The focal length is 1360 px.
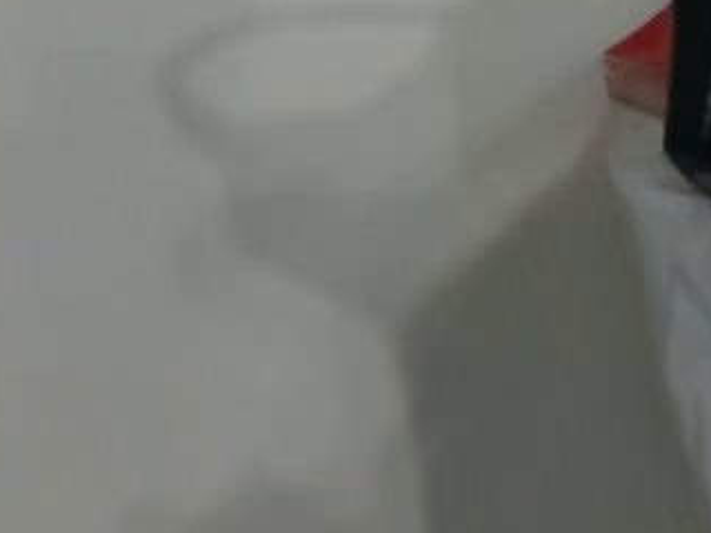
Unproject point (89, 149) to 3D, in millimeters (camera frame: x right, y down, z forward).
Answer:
(-63, -28, 326)

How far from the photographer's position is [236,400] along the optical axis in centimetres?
29.2

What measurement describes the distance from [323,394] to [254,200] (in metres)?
0.053

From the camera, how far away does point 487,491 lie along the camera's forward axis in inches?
11.08

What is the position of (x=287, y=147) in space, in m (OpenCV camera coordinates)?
(-0.016, -0.029, 0.328)

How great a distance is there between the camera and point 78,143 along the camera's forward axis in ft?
1.073

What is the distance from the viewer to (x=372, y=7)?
1.154 ft

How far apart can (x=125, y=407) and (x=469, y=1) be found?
0.464 ft

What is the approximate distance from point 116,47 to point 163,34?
0.040ft

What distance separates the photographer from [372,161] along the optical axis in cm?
32.6

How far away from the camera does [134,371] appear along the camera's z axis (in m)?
0.295

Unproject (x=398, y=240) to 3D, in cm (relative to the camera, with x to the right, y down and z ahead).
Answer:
(1.0, -0.6, 31.4)

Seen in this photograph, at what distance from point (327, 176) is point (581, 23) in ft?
0.269

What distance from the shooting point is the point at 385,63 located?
342 millimetres

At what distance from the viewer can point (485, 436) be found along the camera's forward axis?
11.34 inches

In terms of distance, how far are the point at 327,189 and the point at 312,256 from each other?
1.9 cm

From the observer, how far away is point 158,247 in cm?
31.2
